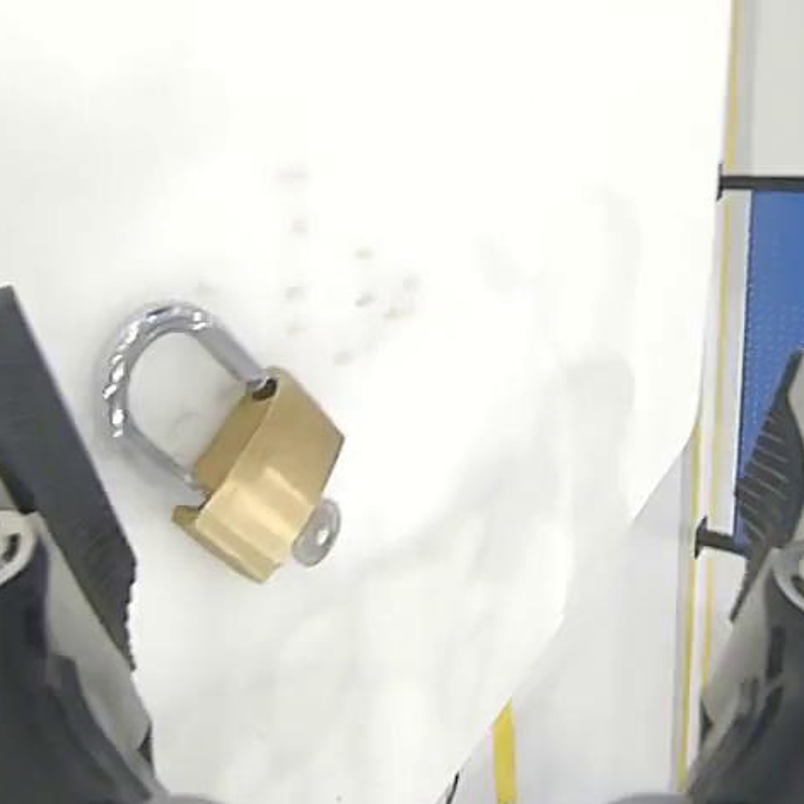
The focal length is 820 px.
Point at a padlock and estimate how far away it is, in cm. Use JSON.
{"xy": [267, 471], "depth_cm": 19.7}
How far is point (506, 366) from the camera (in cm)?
33.5
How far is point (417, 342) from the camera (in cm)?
27.4
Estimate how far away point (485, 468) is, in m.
0.34
